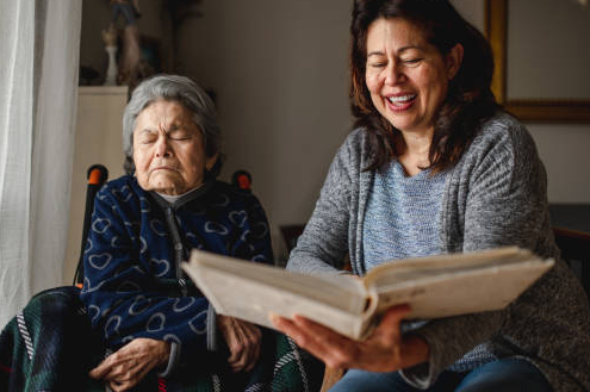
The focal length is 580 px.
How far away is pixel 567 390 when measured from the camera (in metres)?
1.07

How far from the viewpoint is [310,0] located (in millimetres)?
3118

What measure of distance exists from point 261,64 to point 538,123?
4.92 ft

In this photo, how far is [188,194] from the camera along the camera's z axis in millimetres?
1475

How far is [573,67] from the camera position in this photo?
9.74 ft

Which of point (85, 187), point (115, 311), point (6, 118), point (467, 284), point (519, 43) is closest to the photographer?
point (467, 284)

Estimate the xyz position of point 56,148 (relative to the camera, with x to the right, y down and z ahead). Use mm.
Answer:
(-738, -148, 1814)

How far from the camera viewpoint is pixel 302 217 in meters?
3.23

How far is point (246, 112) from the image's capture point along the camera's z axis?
3.19 m

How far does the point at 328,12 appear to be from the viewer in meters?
3.12

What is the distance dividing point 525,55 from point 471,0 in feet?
1.34

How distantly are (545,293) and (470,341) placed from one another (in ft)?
0.91

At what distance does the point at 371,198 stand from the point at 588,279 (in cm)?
62

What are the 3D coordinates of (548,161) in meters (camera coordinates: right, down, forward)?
(1.34, -0.18, 3.06)

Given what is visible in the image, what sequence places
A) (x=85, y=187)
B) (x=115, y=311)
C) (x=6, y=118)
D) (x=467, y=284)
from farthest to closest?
(x=85, y=187)
(x=6, y=118)
(x=115, y=311)
(x=467, y=284)

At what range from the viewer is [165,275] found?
1.41 m

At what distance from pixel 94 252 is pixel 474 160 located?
34.6 inches

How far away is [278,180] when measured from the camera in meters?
3.21

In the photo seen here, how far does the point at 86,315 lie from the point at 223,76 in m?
2.06

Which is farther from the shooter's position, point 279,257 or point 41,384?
point 279,257

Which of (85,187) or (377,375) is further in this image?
(85,187)

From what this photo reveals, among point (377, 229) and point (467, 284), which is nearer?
point (467, 284)

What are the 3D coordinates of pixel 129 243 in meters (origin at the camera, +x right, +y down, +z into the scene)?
(-0.40, 0.11, 1.41)
